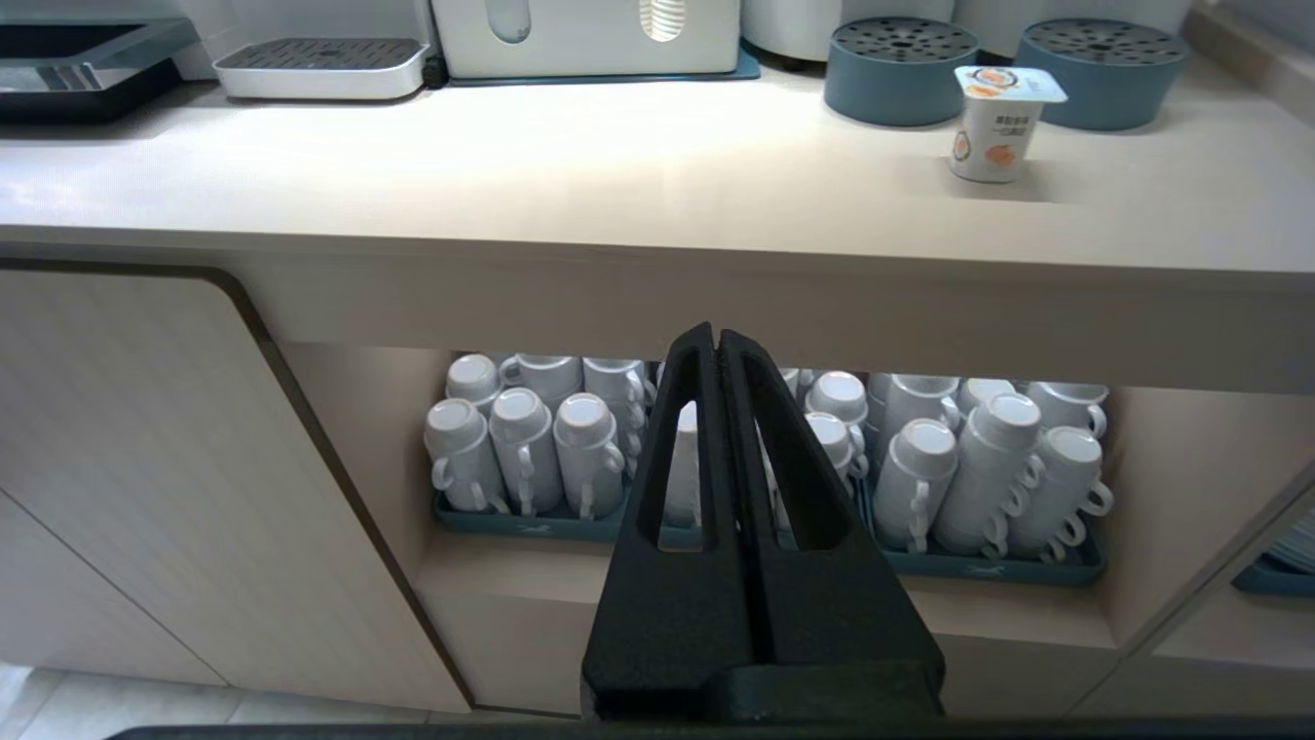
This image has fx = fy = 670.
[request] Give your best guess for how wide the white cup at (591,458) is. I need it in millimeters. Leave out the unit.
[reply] 73
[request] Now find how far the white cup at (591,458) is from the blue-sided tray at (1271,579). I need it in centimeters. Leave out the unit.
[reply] 78.2
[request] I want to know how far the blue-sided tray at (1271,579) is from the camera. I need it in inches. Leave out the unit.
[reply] 29.7
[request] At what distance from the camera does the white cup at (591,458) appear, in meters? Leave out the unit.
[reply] 0.772
